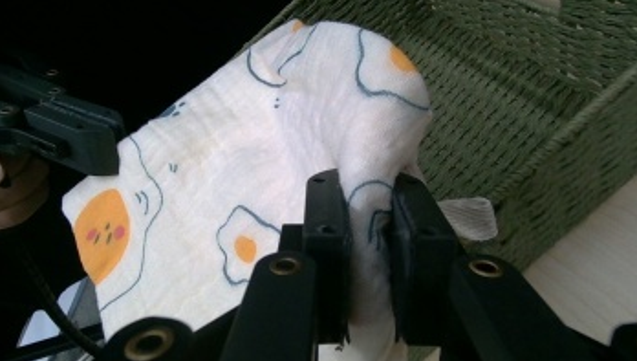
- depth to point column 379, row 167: 9.4 cm
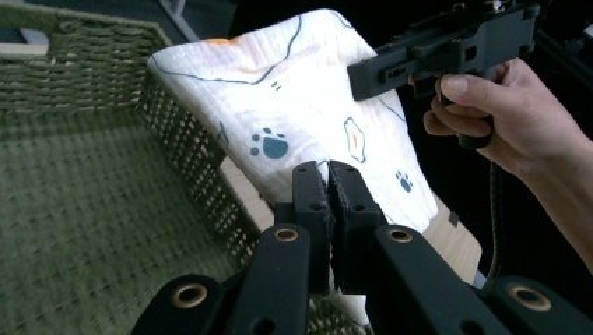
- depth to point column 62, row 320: 21.7 cm
